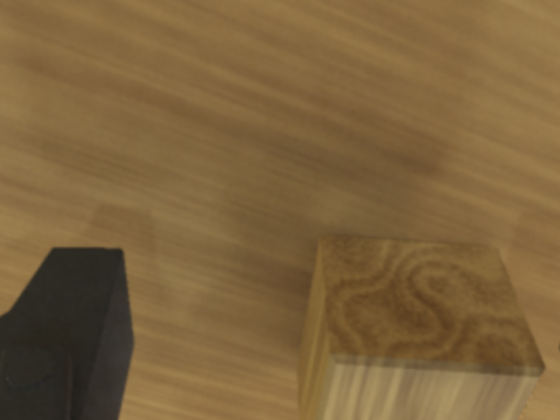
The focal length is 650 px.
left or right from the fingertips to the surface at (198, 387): left
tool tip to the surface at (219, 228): 0.03 m
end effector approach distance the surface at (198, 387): 0.03 m
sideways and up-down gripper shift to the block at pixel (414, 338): right 0.01 m, down 0.01 m
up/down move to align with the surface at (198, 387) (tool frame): down 0.05 m
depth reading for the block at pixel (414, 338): 0.10 m
